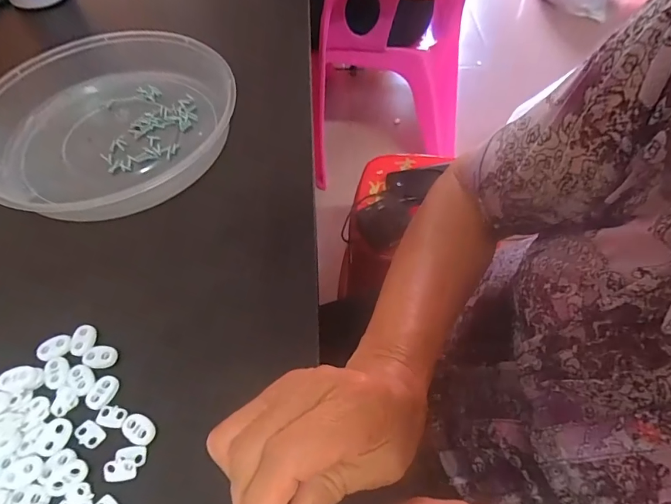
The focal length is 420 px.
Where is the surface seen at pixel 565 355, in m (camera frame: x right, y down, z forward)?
(0.134, 0.060, 0.232)

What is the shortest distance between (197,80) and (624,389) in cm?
47.5

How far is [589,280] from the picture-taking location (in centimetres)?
22.2

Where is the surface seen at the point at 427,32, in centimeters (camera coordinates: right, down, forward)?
(24.2, -56.4, 110.5)

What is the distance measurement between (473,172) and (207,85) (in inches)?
12.17

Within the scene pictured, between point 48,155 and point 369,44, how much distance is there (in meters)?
0.855

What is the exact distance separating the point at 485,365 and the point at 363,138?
1344mm

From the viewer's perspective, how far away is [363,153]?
1.515 metres

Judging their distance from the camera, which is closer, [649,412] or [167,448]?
[649,412]

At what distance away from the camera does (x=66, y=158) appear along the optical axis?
1.371 ft

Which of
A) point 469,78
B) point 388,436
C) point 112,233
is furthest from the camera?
point 469,78

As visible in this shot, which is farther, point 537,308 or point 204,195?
point 204,195

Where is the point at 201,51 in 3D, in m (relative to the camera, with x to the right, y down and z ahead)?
(-0.138, -0.207, 0.456)

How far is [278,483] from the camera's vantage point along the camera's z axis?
164 millimetres

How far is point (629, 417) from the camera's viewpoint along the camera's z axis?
0.208 metres

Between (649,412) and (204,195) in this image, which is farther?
(204,195)

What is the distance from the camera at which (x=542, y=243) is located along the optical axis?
28.5 cm

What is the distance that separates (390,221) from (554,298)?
48.5 cm

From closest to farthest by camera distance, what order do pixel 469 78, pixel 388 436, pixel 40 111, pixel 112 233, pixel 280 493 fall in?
pixel 280 493 < pixel 388 436 < pixel 112 233 < pixel 40 111 < pixel 469 78

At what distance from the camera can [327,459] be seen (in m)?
0.164

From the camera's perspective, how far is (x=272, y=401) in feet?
0.633

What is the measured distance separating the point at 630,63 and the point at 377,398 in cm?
19.2

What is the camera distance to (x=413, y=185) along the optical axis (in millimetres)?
752
